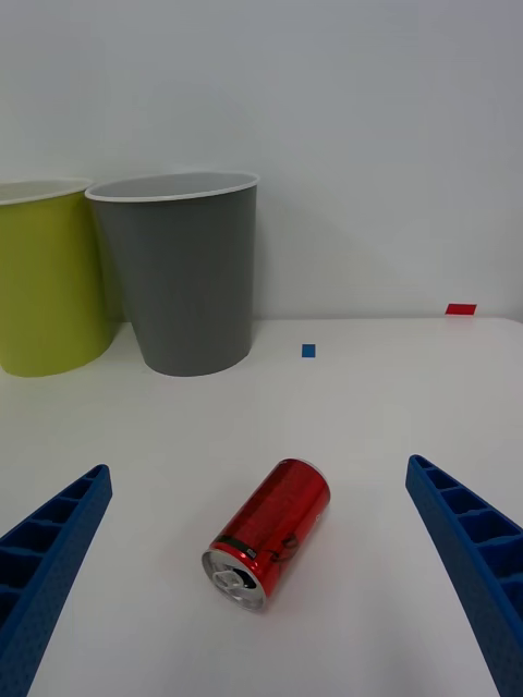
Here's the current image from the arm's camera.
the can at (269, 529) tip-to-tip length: 11.3 centimetres
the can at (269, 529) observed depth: 29.4 centimetres
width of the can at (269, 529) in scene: 4.9 centimetres
